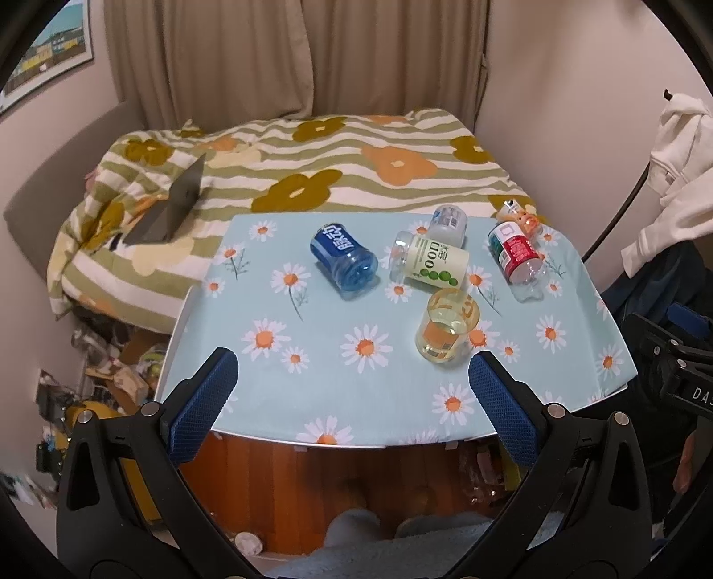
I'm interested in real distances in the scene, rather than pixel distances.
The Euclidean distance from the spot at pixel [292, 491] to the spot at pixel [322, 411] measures 31 inches.
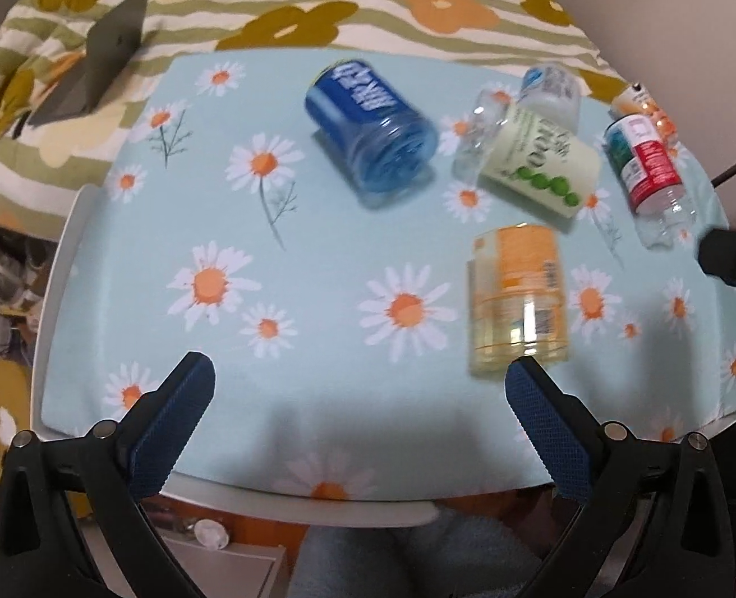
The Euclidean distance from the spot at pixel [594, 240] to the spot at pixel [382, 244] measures 7 inches.
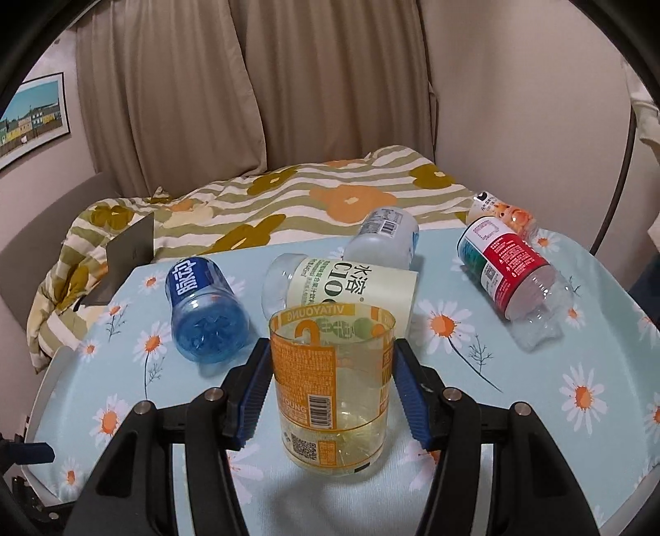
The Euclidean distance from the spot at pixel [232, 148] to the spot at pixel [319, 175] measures 24 inches.
